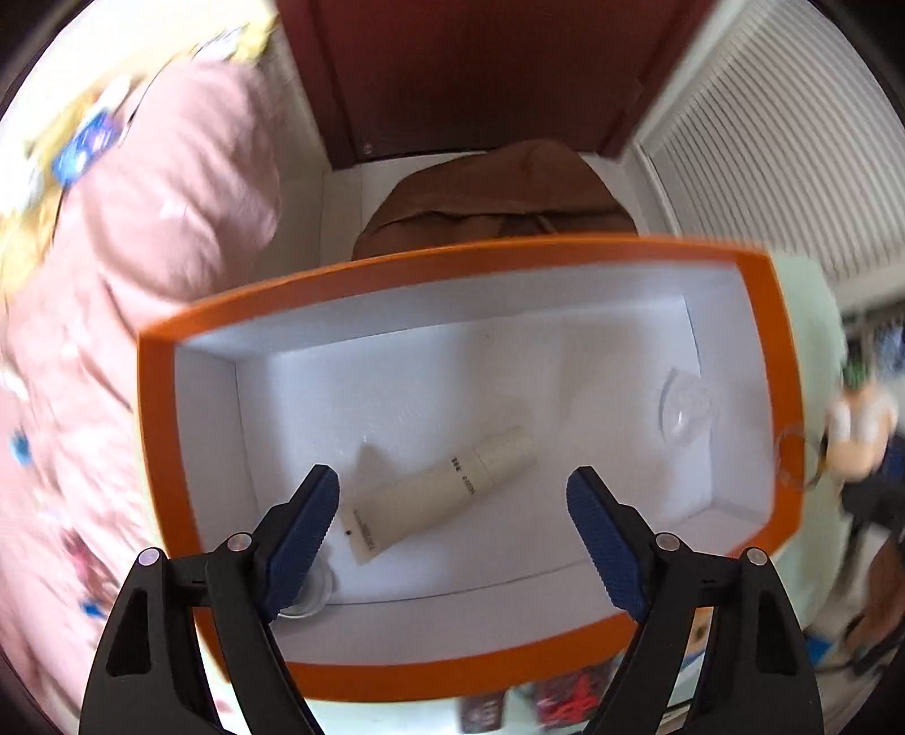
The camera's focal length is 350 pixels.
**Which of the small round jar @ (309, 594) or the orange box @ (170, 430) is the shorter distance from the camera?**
Looks like the orange box.

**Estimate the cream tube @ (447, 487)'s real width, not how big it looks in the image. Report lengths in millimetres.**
Approximately 23 mm.

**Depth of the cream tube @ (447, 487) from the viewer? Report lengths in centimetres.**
About 13.8 cm from the camera.

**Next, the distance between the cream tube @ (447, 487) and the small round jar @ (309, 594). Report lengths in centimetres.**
I'd say 8.1 cm.

